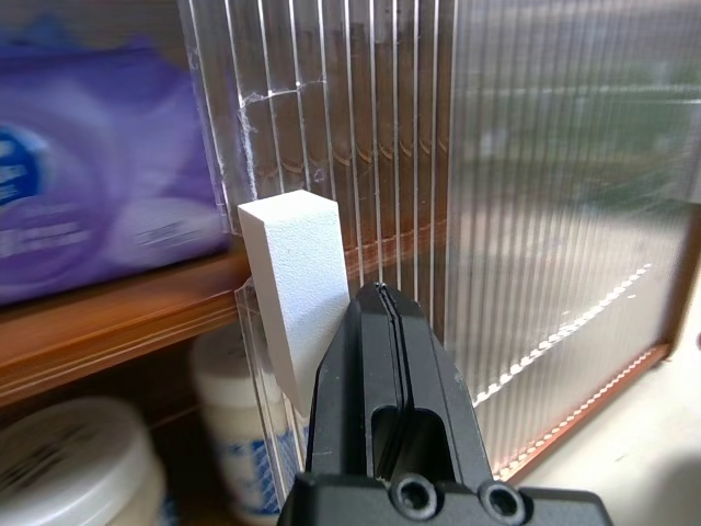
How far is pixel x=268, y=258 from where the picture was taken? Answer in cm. around 8.9 cm
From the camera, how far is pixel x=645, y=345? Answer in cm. around 25.0 cm
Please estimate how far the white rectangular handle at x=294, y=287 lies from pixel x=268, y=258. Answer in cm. around 0.8 cm
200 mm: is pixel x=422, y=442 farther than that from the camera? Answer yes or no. no
